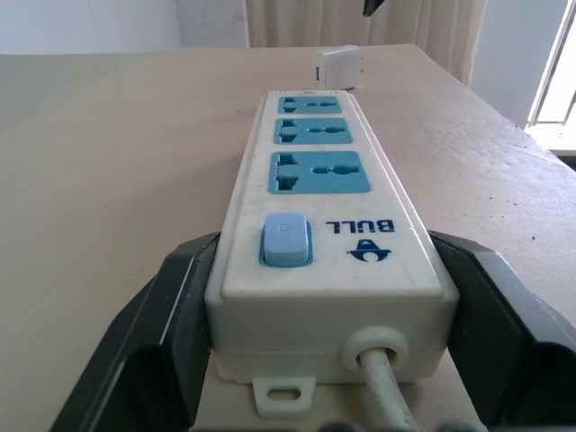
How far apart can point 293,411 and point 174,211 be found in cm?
10.7

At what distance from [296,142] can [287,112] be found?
48 millimetres

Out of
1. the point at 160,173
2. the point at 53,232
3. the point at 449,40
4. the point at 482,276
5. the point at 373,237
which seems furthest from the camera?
the point at 449,40

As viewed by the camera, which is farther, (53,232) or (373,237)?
(53,232)

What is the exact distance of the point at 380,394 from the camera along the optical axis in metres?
0.075

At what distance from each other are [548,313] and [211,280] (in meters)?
0.066

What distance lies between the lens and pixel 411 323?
7.9 cm

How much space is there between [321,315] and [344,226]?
0.088 ft

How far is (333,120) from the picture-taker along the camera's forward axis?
0.173 metres

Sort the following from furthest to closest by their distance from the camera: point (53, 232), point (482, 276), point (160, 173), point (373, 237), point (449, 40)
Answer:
point (449, 40), point (160, 173), point (53, 232), point (373, 237), point (482, 276)

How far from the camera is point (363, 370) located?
8.2 cm

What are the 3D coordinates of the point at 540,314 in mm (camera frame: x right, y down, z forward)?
(44, 17, 61)

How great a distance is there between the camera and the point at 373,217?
0.099 meters

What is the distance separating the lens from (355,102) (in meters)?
0.203

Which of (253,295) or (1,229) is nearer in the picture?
(253,295)

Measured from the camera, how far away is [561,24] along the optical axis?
130.9 centimetres

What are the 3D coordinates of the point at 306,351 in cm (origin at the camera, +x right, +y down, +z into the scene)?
(0.5, 3.2, 8.6)

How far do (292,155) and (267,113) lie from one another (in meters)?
0.056

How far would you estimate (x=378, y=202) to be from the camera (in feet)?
0.348

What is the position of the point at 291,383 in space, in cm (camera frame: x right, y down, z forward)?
(0.1, 4.3, 9.2)

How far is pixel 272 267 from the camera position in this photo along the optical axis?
83 millimetres

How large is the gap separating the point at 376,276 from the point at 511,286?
0.026 meters

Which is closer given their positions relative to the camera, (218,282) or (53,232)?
(218,282)
